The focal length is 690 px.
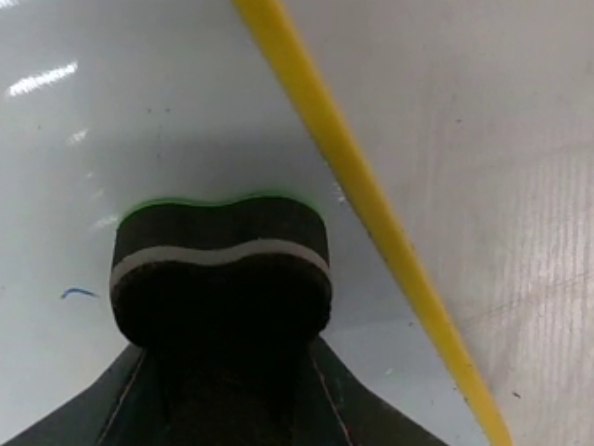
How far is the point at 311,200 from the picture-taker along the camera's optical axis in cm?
12.6

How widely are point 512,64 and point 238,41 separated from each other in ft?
0.448

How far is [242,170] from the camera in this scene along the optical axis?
0.120m

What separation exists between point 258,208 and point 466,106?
121mm

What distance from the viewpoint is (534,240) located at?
220mm

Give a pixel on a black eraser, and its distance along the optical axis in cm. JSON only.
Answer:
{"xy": [221, 267], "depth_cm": 11.4}

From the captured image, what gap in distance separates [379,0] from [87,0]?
5.65 inches

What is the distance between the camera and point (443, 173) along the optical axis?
22.5 centimetres

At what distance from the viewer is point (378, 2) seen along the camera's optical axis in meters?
0.224

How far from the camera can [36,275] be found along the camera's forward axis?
0.440 ft

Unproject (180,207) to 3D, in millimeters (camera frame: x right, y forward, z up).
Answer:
(-21, 122, 3)

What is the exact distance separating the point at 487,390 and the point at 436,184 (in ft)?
0.228

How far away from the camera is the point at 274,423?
0.440ft

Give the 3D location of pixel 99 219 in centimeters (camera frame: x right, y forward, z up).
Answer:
(-3.7, 12.5, 0.1)

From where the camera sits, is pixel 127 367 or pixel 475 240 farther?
pixel 475 240

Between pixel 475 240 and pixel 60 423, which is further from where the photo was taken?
pixel 475 240

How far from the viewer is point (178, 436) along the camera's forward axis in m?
0.133

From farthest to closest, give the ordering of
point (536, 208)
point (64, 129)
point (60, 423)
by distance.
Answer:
point (536, 208) > point (64, 129) > point (60, 423)
